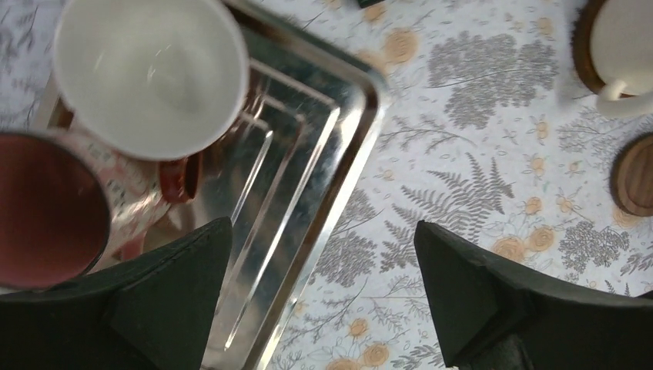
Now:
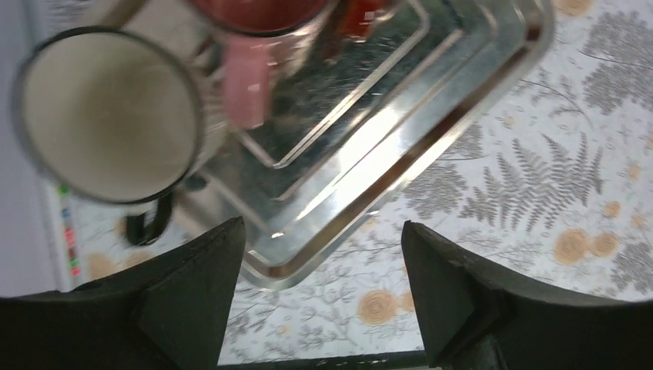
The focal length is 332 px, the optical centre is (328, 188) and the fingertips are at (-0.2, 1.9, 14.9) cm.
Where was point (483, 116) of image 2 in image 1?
[361, 180]
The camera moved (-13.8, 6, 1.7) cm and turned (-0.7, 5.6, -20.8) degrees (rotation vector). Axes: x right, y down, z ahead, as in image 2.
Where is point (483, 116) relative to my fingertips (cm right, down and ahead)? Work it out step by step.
Same point in image 1: (361, 180)
Lens distortion: small
With the camera's turn undone = (361, 180) rotated by (0.7, -5.6, 20.8) degrees = (331, 182)
Disparity in x = 331 - 483 = -152 px
Pixels from centre = 331 - 328 = 3 px
Depth = (focal length · move right - pixels from centre · move ahead) / disparity = (332 · (-13.8) - 3 · 1.7) / (-152) = (-4581.6 - 5.1) / (-152) = -4586.7 / (-152) = 30.2 cm
Right of the camera = (x - centre x) · depth / focal length = (483 - 328) · 30.2 / 332 = 14.1 cm
Down from the camera = (y - centre y) · depth / focal length = (116 - 188) · 30.2 / 332 = -6.5 cm
Offset = (right, down, depth) - fingertips = (14.1, -6.5, 30.2) - (-0.2, 1.9, 14.9) = (14.3, -8.4, 15.3) cm
If I closed now, would that point be between the fingertips? no
